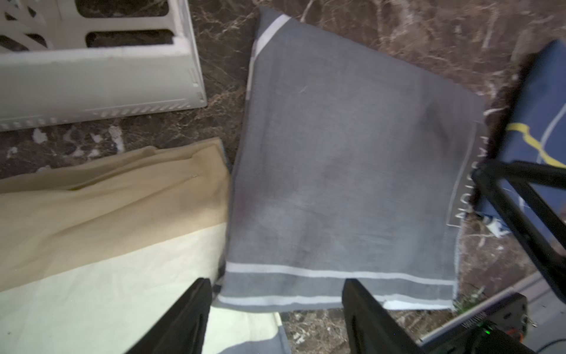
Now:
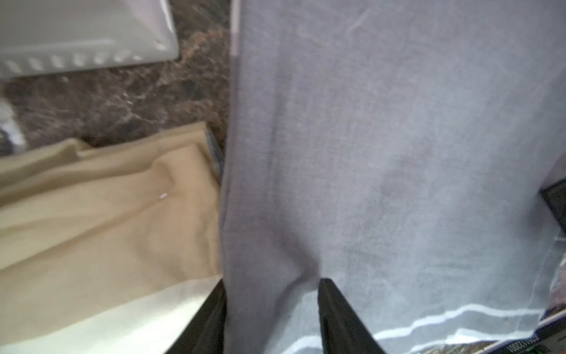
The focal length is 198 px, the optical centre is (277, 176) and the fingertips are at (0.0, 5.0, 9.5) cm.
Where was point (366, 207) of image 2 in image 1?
[316, 185]
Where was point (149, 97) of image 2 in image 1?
[190, 125]
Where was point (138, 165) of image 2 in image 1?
[184, 157]
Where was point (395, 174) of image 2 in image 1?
[332, 166]
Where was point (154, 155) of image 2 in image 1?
[193, 152]
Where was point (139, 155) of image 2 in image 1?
[184, 152]
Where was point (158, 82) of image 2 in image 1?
[195, 117]
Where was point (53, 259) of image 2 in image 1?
[137, 206]
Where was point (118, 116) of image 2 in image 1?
[172, 135]
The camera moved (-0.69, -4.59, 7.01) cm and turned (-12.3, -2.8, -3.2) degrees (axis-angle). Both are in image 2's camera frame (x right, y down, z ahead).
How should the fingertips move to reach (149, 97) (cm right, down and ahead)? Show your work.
Same point in image 1: (190, 125)
Lens distortion: small
Corrected for the turn = (190, 125) rotated by (12.3, 2.8, 3.2) degrees = (199, 73)
Parallax in x = 199 - 149 = 50 px
Pixels from centre = 199 - 277 = -78 px
Depth = (focal length * move right - pixels from centre * move ahead) / parallax = (198 * (-0.69) - (-78) * 7.01) / 50 = (-136.62 - (-546.78)) / 50 = 410.16 / 50 = 8.2 cm
Right of the camera: about -5.3 cm
Down from the camera: about -3.0 cm
Offset = (right, down, depth) - fingertips = (-5.3, -3.0, 8.2) - (0.0, 5.0, 9.5) = (-5.3, -8.0, -1.3) cm
Between the fingers? no
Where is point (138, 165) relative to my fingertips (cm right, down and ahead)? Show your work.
Same point in image 1: (184, 157)
Lens distortion: small
Corrected for the turn = (184, 157) rotated by (12.3, 2.8, 3.2) degrees = (194, 108)
Parallax in y = 108 - 165 = -57 px
Pixels from centre = 108 - 176 = -68 px
Depth = (focal length * move down - pixels from centre * move ahead) / parallax = (198 * (-4.59) - (-68) * 7.01) / (-57) = (-908.82 - (-476.68)) / (-57) = -432.14 / (-57) = 7.6 cm
Right of the camera = (x - centre x) * depth / focal length = (138 - 277) * 7.6 / 198 = -5.3 cm
Down from the camera = (y - centre y) * depth / focal length = (165 - 176) * 7.6 / 198 = -0.4 cm
Offset = (right, down, depth) - fingertips = (-5.3, -0.4, 7.6) - (0.0, 5.0, 9.5) = (-5.3, -5.4, -1.9) cm
Between the fingers? no
